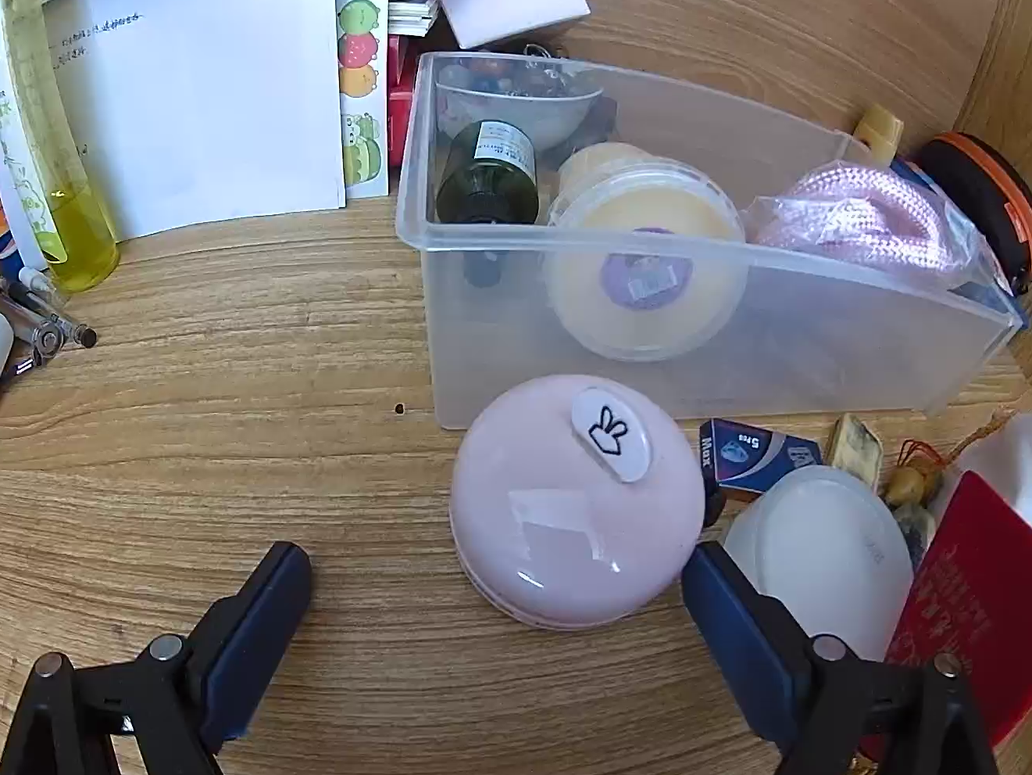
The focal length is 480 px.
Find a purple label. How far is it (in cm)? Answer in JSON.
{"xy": [633, 281], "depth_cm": 9.8}
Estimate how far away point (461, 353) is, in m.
0.116
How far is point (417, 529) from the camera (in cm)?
12.7
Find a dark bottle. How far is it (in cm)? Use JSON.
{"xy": [490, 167], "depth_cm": 16.5}
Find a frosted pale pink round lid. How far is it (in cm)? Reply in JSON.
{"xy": [576, 503], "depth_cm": 9.5}
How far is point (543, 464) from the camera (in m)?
0.099
